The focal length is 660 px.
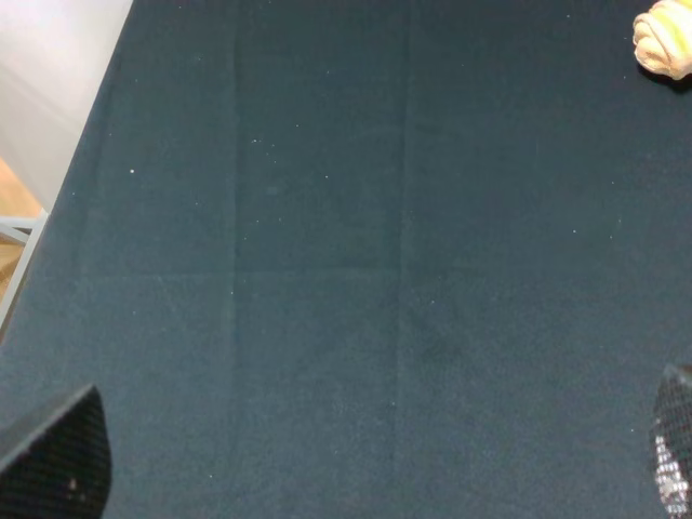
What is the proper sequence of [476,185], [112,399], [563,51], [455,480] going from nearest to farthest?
[455,480]
[112,399]
[476,185]
[563,51]

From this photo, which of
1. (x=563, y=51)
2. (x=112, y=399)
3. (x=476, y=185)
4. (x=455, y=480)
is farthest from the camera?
(x=563, y=51)

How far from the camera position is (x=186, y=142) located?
0.461 m

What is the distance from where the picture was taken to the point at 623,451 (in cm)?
33.4

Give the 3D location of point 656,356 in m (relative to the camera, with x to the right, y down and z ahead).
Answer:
(0.168, 0.054, 0.359)

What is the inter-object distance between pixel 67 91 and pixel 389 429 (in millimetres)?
683

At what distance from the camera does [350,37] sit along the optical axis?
0.508m

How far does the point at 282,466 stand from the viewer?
34.0cm

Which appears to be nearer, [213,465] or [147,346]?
[213,465]

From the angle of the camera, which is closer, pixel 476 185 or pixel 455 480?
pixel 455 480

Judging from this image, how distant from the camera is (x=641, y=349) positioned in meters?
0.361

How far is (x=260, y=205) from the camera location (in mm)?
428

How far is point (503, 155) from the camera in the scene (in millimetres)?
437

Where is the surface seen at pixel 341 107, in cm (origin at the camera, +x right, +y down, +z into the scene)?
(-0.3, -10.6, 46.9)

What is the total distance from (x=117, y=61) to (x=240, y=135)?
13.0 cm

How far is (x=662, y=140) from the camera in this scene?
43.6 cm

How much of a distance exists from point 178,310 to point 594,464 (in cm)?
24.2

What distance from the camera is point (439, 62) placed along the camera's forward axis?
487 mm

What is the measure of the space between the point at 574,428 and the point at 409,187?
17.7cm

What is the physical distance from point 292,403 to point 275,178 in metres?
0.156

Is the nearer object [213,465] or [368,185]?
[213,465]

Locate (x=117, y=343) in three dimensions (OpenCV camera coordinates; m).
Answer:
(-0.132, 0.051, 0.384)
